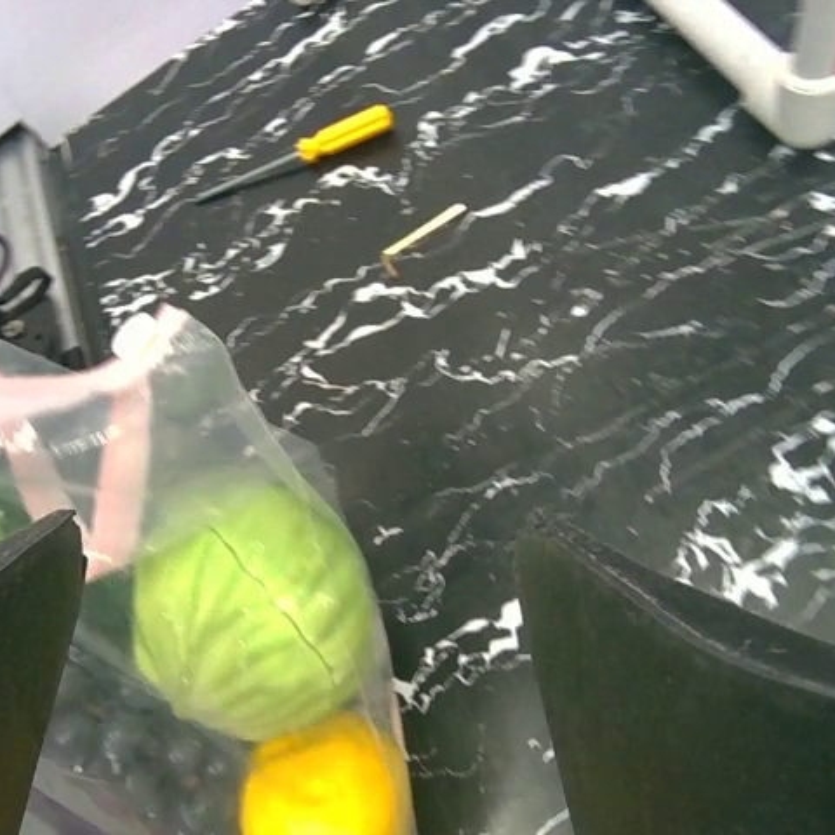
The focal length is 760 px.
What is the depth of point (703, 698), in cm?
7.8
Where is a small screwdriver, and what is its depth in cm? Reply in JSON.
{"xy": [369, 122], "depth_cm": 52.3}
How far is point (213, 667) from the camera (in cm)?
25.9
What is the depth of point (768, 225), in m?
0.393
